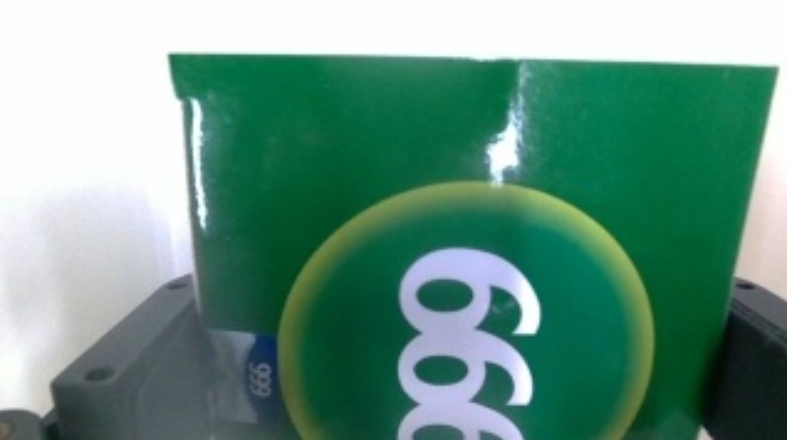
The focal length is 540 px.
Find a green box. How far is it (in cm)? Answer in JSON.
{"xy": [464, 213], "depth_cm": 6.9}
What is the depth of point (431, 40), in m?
0.150
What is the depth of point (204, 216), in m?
0.072
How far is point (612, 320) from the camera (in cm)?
7.3
